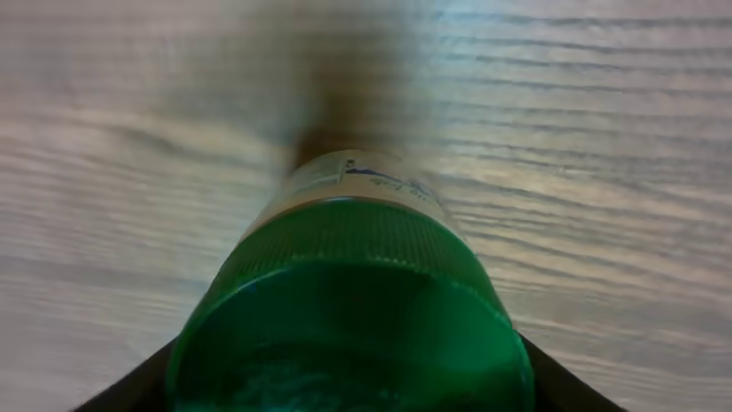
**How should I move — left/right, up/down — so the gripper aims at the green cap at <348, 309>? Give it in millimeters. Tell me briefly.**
I'd say 2 mm to the left and 33 mm up.

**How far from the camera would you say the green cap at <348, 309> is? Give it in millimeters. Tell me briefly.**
It's roughly 57 mm from the lens.

